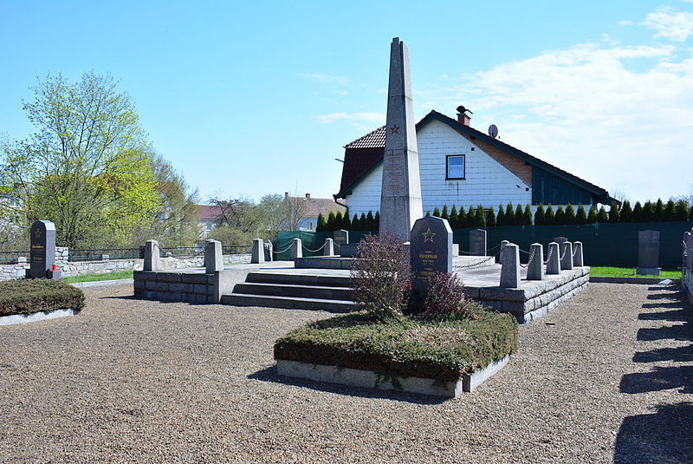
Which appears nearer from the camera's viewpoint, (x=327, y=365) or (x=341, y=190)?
(x=327, y=365)

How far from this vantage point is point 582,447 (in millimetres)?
4359

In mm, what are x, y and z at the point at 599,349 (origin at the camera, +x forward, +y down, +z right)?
(7984, 1659, 3581)

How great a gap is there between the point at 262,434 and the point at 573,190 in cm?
2294

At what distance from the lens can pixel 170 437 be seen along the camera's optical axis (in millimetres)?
4609

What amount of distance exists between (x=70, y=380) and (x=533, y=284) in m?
8.33

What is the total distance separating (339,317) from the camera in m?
7.98

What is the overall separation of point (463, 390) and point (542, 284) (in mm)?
6185

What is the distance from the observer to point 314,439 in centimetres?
454

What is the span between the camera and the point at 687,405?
5301 mm

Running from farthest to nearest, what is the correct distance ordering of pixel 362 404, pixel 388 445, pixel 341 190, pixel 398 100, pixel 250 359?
pixel 341 190
pixel 398 100
pixel 250 359
pixel 362 404
pixel 388 445

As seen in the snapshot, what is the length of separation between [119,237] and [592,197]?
2198cm

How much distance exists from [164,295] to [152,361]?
725cm

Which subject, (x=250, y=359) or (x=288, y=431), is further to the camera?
(x=250, y=359)

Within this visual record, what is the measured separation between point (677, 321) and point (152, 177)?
25543 mm

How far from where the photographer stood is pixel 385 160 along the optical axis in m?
14.6

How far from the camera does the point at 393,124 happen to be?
14312 millimetres

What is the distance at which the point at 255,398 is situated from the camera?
5.65 meters

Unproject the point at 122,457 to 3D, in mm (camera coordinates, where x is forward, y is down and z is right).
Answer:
(4230, 1693, -1683)

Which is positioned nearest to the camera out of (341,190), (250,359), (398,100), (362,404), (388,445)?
(388,445)

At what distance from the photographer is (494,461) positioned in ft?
13.4

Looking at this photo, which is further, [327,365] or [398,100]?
[398,100]

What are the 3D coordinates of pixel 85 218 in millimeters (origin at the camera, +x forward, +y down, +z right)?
(25562, -590, -11859)
